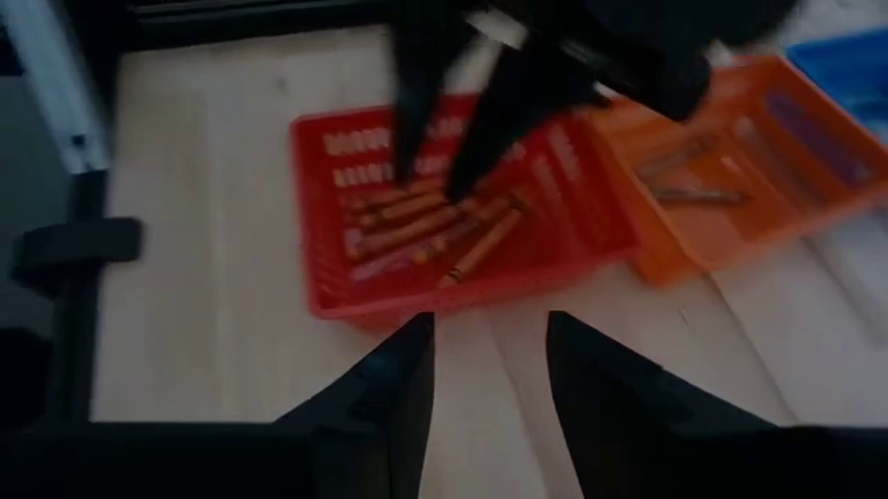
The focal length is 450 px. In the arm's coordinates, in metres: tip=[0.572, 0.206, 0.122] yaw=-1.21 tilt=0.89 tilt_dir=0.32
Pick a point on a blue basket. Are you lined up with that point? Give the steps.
Blue basket: at (842, 61)
Where the gripper would land if it went straight down: (459, 419)
Gap right in the picture: about 0.273 m
Gap up in the picture: about 0.236 m
Picture right, in the arm's axes = (cos(yaw), sin(yaw)) = (cos(-1.21), sin(-1.21)) = (0.353, -0.936)
Picture up, in the arm's axes = (-sin(yaw), cos(yaw)) = (0.936, 0.353)
Move = gap right * picture right + gap up * picture up = 0.273 * (0.353, -0.936) + 0.236 * (0.936, 0.353) = (0.317, -0.172) m
Goal = tip + move = (0.572, 0.206) + (0.317, -0.172) = (0.889, 0.034) m
Distance to move = sqrt(0.317^2 + (-0.172)^2) = 0.361 m
Lined up (within 0.02 m)? 0.361 >= 0.02, so no
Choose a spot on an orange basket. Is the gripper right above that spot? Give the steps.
Orange basket: at (772, 144)
Where the gripper would land if it went straight down: (459, 419)
Gap right in the picture: about 0.207 m
Gap up in the picture: about 0.170 m
Picture right, in the arm's axes = (cos(yaw), sin(yaw)) = (cos(-1.21), sin(-1.21)) = (0.353, -0.936)
Picture up, in the arm's axes = (-sin(yaw), cos(yaw)) = (0.936, 0.353)
Move = gap right * picture right + gap up * picture up = 0.207 * (0.353, -0.936) + 0.170 * (0.936, 0.353) = (0.232, -0.134) m
Goal = tip + move = (0.572, 0.206) + (0.232, -0.134) = (0.804, 0.072) m
Distance to move = sqrt(0.232^2 + (-0.134)^2) = 0.268 m
Lined up (within 0.02 m)? 0.268 >= 0.02, so no
